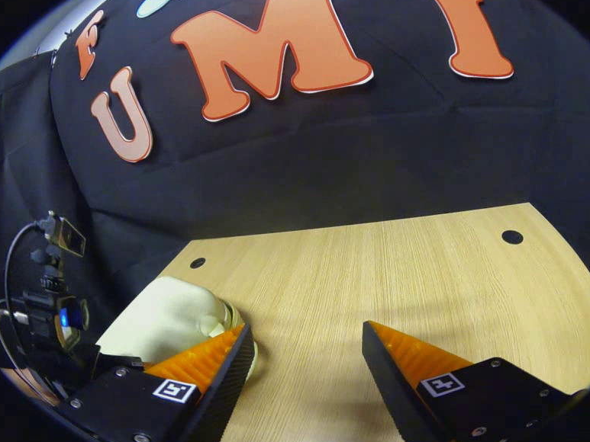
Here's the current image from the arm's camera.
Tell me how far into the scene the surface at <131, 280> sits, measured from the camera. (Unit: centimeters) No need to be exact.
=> Approximately 84 cm
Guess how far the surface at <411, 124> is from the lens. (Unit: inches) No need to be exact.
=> Approximately 16 in
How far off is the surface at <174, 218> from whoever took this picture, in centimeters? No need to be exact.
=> Approximately 72 cm
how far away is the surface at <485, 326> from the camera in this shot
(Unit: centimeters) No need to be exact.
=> Approximately 27 cm
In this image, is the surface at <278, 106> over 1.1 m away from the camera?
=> No
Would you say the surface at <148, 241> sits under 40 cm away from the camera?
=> No
